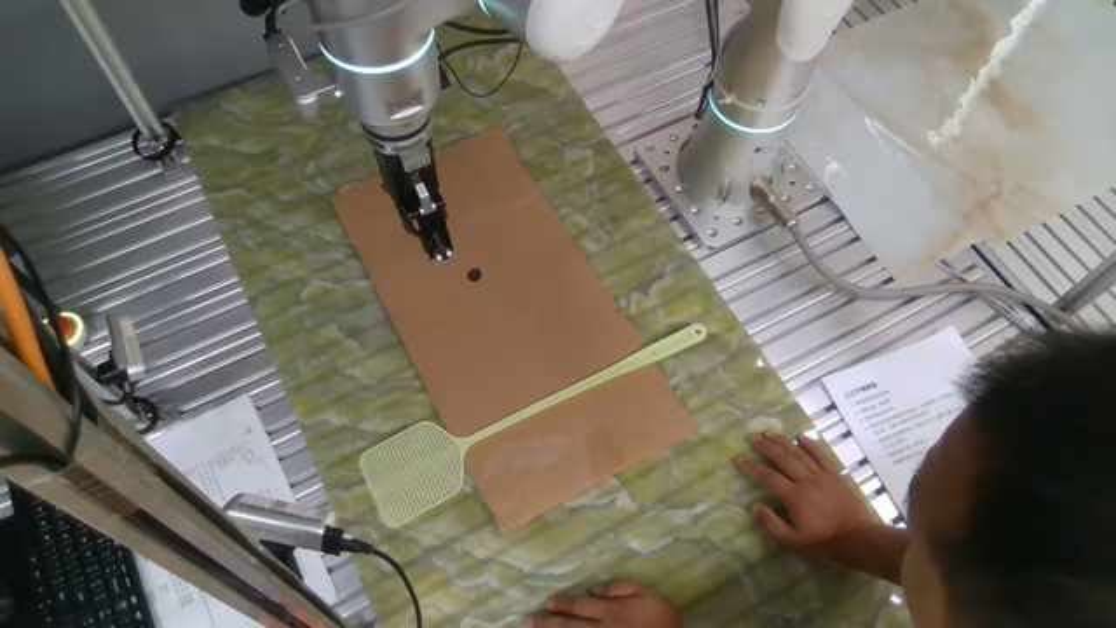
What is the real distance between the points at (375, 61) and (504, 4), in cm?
12.2
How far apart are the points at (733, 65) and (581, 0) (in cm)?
46.1
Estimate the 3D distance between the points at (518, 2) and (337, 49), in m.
0.16
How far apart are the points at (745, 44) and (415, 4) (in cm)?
49.4
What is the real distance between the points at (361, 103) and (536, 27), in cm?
19.0
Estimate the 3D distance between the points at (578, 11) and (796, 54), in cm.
44.6
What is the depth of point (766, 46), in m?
0.97
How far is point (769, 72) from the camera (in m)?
0.99
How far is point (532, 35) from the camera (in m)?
0.64
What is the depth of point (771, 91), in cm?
102.2
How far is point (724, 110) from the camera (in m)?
1.08
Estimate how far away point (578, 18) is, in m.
0.63
